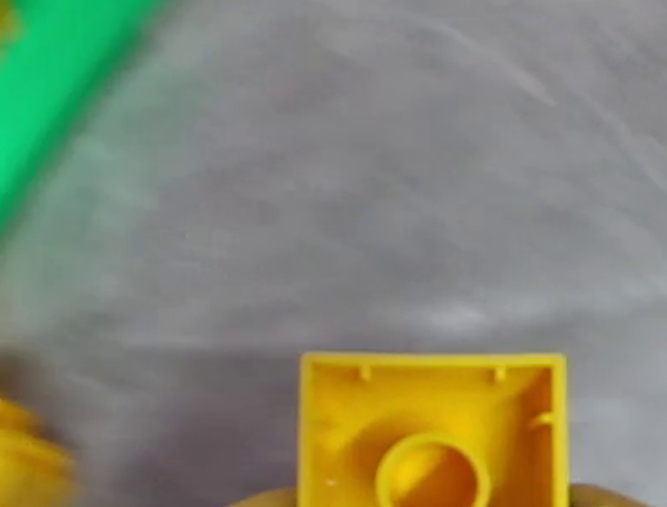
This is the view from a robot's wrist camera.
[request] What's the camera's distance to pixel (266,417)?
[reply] 0.175 m
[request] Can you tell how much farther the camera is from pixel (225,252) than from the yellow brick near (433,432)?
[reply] 0.118 m
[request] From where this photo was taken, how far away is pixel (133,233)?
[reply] 0.203 m
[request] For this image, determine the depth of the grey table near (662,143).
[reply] 0.188 m
